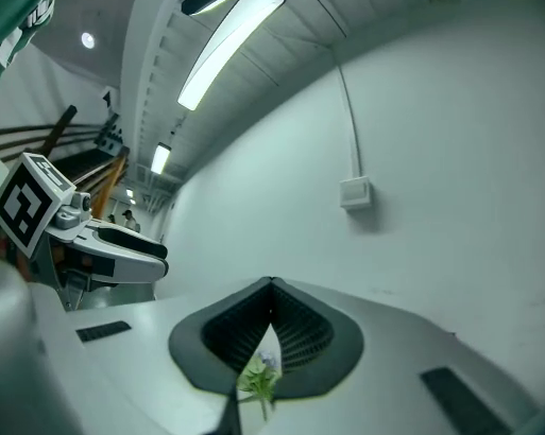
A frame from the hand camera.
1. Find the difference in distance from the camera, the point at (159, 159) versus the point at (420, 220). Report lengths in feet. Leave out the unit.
5.9
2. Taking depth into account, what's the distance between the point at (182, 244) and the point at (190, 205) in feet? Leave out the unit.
1.7
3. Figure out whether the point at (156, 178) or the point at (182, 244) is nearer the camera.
point at (182, 244)
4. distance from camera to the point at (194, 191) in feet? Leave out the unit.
6.4
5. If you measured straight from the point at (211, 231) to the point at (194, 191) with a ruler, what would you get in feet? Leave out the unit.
3.5
